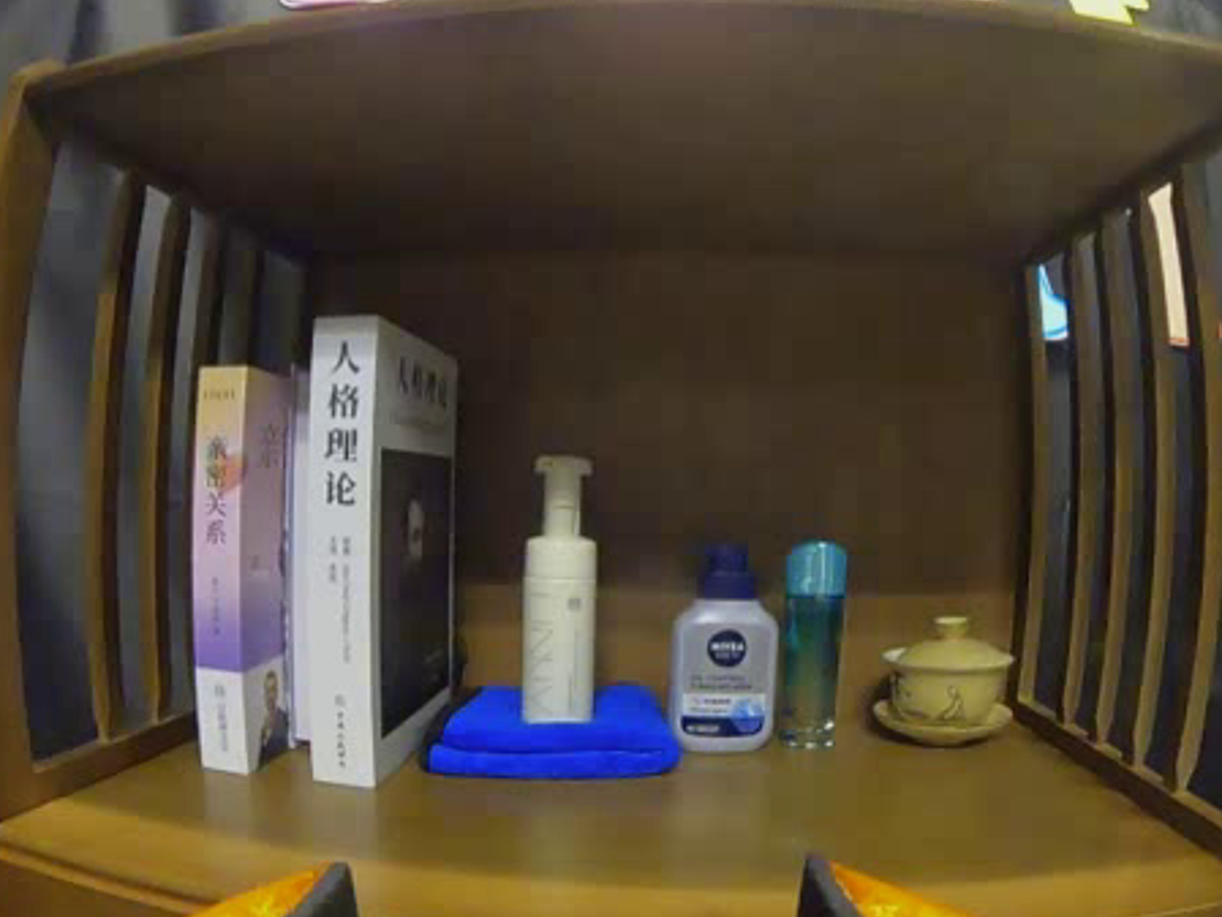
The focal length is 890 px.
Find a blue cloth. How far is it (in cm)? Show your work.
Pixel: (496, 744)
Opposite edges: (436, 735), (670, 730)
Apparent size = sqrt((670 - 436)^2 + (735 - 730)^2) = 234 px
Physical size ≈ 12.8 cm
Depth = focal length * physical size / apparent size = 890 * 12.8 / 234 = 48.7 cm
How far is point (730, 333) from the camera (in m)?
0.626
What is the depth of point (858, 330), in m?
0.617
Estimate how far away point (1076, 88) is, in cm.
29.4
